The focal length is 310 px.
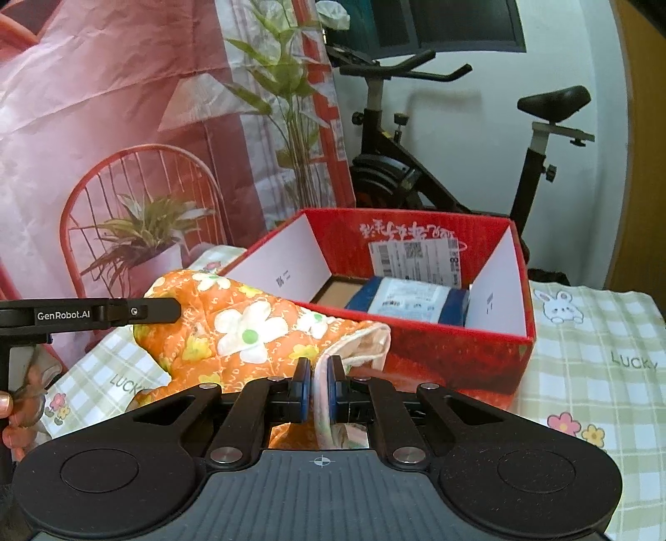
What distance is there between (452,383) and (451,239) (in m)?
0.224

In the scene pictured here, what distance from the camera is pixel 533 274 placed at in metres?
1.066

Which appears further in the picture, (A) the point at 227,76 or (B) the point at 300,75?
(B) the point at 300,75

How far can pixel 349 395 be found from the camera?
93mm

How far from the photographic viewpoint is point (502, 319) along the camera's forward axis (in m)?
0.240

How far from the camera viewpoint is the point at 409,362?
0.228 m

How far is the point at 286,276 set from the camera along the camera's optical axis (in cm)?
41.9

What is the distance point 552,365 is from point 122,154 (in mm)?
810

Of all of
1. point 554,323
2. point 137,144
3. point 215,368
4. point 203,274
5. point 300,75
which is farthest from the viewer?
point 300,75

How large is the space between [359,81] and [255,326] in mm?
1230

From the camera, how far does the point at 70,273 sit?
0.491 metres

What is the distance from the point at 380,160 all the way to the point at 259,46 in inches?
23.00

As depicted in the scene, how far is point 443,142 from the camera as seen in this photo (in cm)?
110.0

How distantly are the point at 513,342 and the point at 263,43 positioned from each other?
0.910 meters

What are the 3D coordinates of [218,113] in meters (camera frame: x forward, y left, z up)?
(0.646, 0.244, 0.436)

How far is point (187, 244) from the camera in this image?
696 millimetres

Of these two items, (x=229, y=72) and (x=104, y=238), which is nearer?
(x=104, y=238)

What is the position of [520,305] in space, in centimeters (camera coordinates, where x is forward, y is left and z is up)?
(21.3, -16.3, -1.2)

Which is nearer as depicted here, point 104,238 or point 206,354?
point 206,354

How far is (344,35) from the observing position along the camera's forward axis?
1.163m

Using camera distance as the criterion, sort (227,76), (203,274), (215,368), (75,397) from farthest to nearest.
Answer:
(227,76), (75,397), (203,274), (215,368)

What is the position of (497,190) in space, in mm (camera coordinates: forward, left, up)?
(1050, -718, 402)

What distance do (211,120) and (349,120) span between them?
0.639 meters
